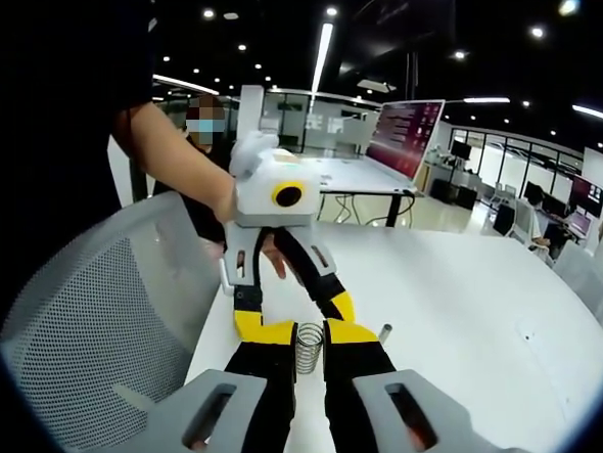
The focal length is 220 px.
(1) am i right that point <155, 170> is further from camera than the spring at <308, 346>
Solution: Yep
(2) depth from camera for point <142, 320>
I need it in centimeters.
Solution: Around 18.1 centimetres
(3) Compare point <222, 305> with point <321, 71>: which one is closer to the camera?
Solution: Point <222, 305>
